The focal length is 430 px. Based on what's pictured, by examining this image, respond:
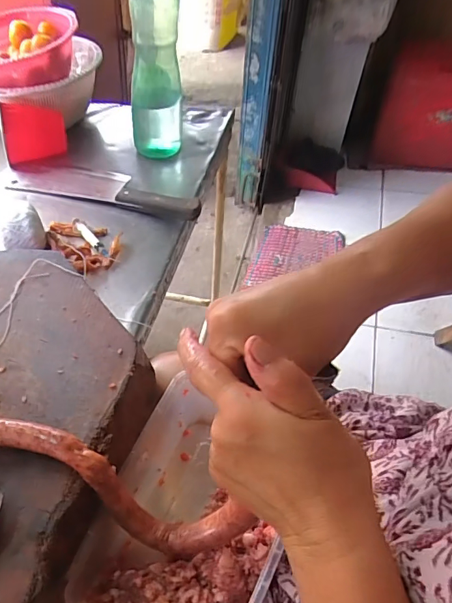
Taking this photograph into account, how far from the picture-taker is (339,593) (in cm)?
20.8

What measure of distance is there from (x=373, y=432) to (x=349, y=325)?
0.203m

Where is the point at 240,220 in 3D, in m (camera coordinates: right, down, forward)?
(0.032, -0.293, 1.919)

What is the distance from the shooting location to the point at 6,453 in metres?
0.311

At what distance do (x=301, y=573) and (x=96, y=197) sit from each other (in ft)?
2.126

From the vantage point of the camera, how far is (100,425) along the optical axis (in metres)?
0.338

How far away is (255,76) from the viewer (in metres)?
1.680

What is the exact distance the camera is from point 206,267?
1.902m

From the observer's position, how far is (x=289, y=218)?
1.848 meters

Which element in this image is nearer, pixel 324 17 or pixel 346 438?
pixel 346 438

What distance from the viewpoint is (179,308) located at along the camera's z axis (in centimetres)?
156.9

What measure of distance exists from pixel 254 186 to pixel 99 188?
4.009ft

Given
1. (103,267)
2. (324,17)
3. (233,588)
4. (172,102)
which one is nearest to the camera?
(233,588)

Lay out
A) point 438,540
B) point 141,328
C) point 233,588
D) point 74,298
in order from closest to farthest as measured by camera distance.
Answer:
point 438,540, point 233,588, point 74,298, point 141,328

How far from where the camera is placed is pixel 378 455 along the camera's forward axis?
0.391 m

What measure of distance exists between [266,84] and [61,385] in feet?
5.282

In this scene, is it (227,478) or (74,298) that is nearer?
(227,478)

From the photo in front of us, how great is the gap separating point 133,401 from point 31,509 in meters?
0.135

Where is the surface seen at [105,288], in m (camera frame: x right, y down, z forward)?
(-0.174, -0.010, 0.602)

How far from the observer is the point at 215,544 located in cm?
31.5

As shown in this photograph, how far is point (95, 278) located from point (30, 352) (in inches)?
9.14

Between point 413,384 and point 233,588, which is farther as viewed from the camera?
point 413,384

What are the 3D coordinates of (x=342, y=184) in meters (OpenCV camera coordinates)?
(0.460, -0.443, 2.070)
